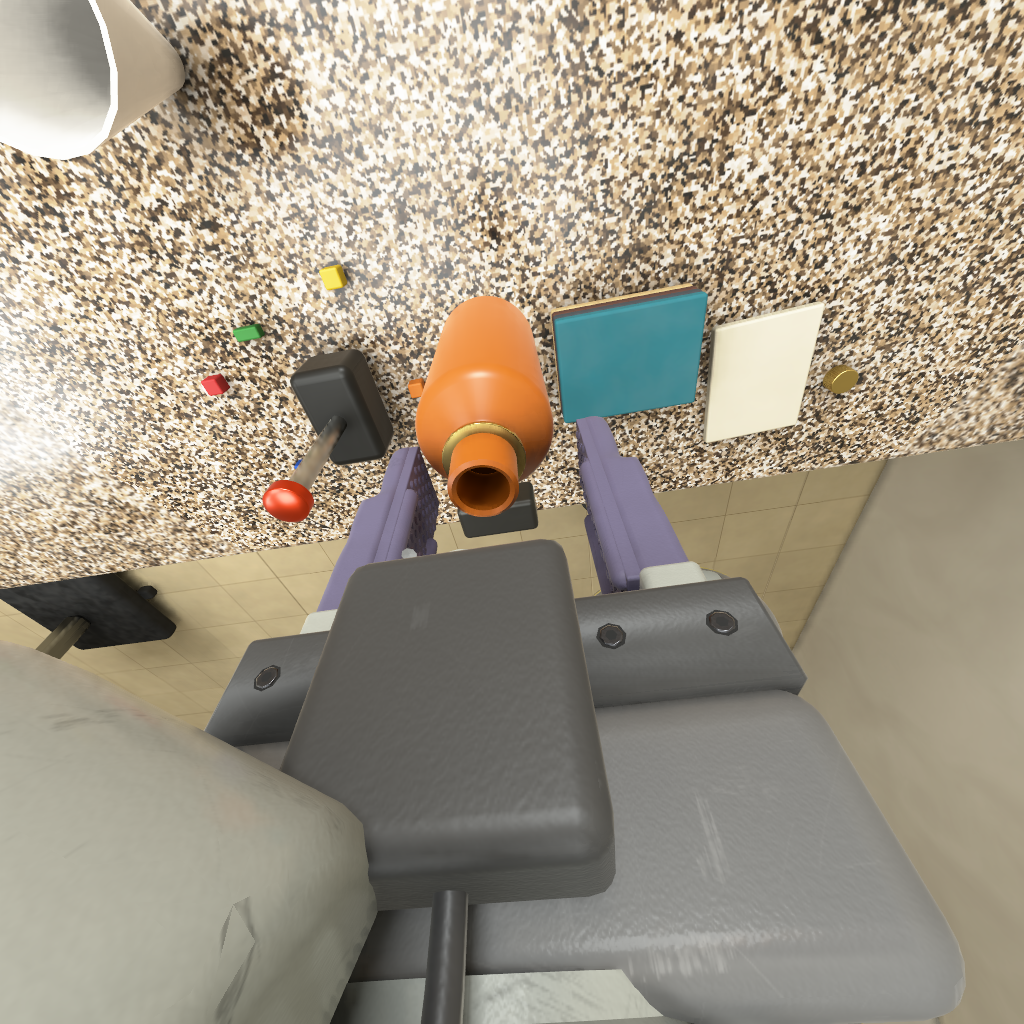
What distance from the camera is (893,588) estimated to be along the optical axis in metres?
1.687

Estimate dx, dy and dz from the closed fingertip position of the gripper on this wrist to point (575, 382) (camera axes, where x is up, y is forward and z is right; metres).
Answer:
(0.104, 0.230, 0.064)

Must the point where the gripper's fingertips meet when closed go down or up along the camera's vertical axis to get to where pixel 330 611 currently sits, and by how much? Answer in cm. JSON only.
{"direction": "down", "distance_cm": 4.1}

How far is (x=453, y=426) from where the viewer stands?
0.415 ft

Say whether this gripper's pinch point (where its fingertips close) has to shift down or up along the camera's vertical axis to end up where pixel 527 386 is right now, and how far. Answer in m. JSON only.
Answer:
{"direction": "up", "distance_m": 0.021}

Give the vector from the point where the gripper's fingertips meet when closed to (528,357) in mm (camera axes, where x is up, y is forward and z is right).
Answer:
(38, -8, 10)

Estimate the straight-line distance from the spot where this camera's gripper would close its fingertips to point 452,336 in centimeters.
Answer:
5.3

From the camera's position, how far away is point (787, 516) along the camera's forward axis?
5.917 feet

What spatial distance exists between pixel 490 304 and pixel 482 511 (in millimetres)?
112

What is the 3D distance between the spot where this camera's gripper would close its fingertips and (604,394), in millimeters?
273

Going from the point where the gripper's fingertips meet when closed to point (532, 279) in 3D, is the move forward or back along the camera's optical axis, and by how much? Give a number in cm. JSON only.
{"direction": "forward", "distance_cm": 21.2}

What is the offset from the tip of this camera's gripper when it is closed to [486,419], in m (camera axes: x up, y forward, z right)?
(0.010, -0.033, -0.004)

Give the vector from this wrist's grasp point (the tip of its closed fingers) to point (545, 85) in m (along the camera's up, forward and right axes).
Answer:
(0.286, 0.134, 0.027)

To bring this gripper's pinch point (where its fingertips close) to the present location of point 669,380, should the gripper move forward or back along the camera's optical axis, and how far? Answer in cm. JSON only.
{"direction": "forward", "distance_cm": 23.1}

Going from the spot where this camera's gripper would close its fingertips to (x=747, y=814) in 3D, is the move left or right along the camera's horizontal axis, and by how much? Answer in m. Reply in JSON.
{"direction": "right", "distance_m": 0.031}

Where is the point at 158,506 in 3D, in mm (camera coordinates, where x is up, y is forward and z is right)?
(7, 523, -454)

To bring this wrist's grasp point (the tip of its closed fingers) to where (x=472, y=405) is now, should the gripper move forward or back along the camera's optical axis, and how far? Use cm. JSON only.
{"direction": "back", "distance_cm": 3.3}

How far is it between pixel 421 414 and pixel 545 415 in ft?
0.133

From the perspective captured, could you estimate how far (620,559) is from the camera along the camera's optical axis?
0.305ft

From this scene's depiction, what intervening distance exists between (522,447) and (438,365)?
0.148ft
